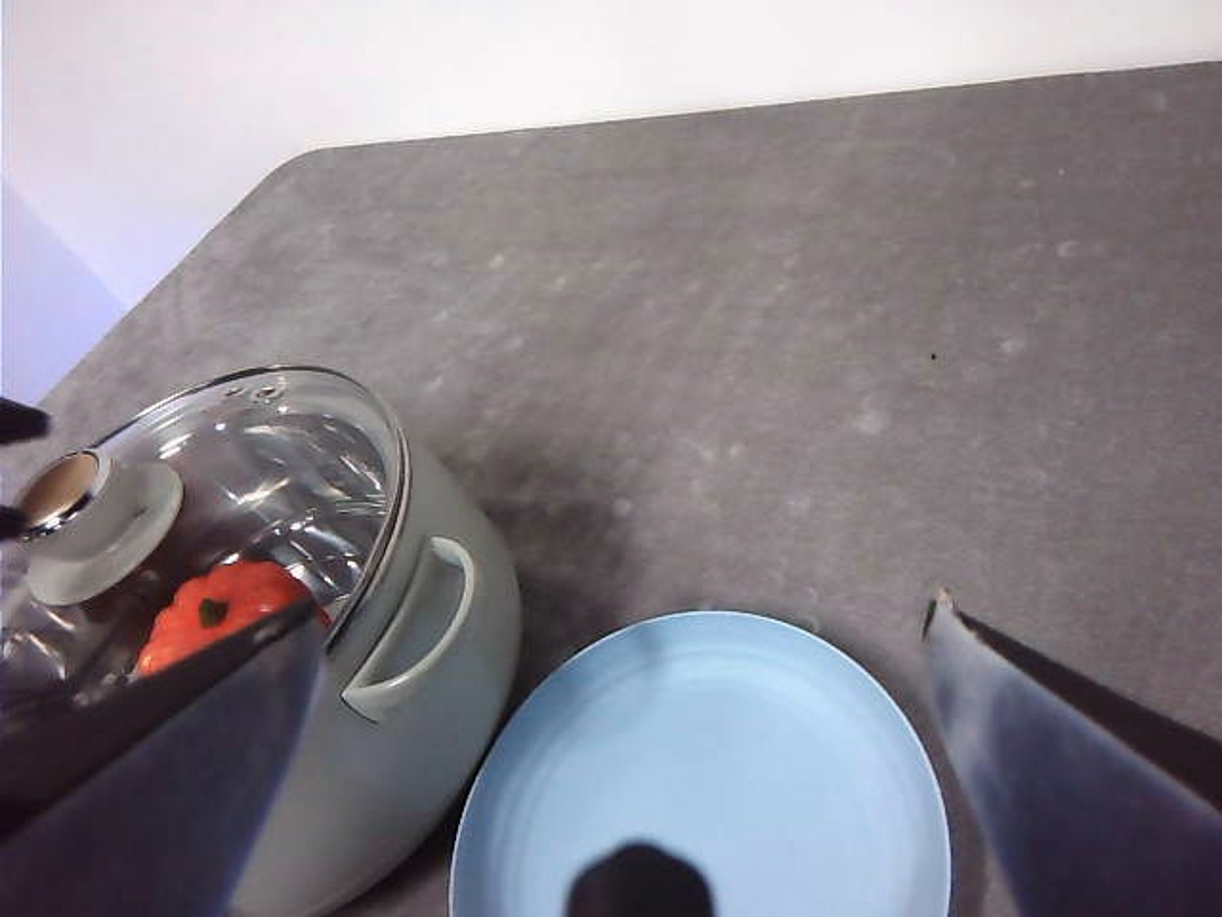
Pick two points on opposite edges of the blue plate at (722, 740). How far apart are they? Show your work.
Physical size ~ 19.0 cm
Edge pixels: (484, 764), (928, 764)
Apparent size = 928 - 484 = 444 px
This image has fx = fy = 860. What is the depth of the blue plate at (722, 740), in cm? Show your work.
Depth = focal length * physical size / apparent size = 860 * 19.0 / 444 = 36.8 cm
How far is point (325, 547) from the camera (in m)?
0.49
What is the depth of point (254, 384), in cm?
43.7
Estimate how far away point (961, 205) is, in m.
0.56
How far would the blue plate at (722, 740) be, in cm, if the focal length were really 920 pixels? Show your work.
Depth = focal length * physical size / apparent size = 920 * 19.0 / 444 = 39.4 cm
